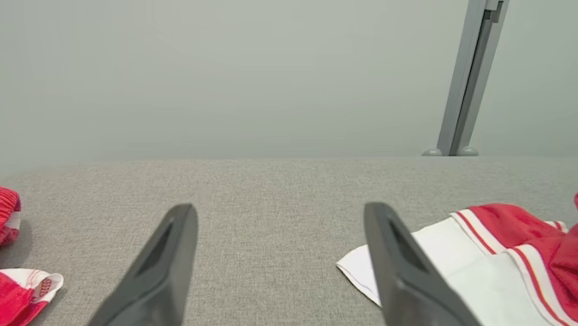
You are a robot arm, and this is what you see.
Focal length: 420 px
Looking at this photo, is the point at column 108, row 220 farther from the camera than the point at column 438, row 142? Reply YES or NO. NO
From where this photo was taken, how far away is the point at column 518, row 45 (inches)? Roughly is fine. Reply in plain English. The z-distance from the camera to the point at column 518, row 45 is 28 inches.
I need to know: is the point at column 151, row 262 nearer the camera than the point at column 151, row 207 is? Reply YES or NO. YES
So how far away from us is the point at column 145, row 132 in this picture (inches)? Roughly is fine. Reply in plain English. The point at column 145, row 132 has a depth from the camera of 30 inches.
